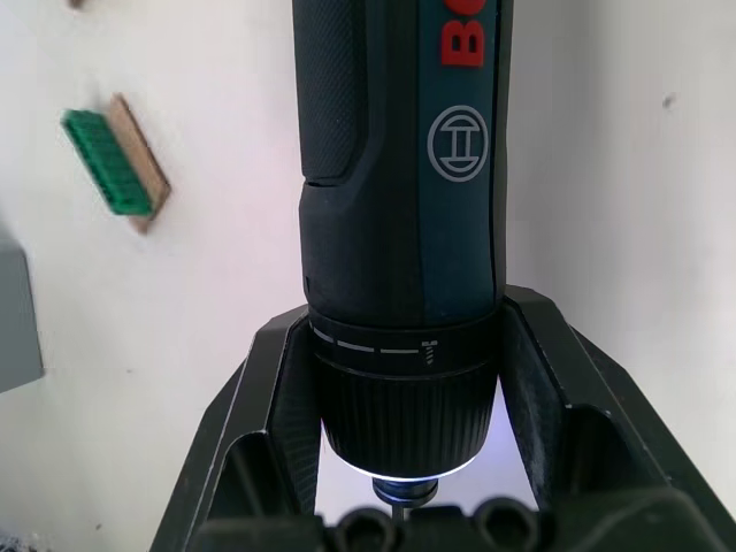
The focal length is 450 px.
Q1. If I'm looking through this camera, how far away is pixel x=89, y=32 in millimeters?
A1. 184 mm.

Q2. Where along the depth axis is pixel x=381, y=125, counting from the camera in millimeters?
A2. 68 mm.

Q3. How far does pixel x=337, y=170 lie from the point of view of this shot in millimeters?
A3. 73 mm.

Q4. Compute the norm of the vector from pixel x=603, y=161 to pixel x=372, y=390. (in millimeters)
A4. 80 mm.

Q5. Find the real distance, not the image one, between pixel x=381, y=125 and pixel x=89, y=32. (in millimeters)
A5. 181 mm.

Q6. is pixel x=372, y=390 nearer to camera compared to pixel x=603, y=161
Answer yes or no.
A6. Yes.

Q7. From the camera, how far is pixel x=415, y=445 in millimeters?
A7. 83 mm.

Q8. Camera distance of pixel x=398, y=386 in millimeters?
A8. 78 mm.

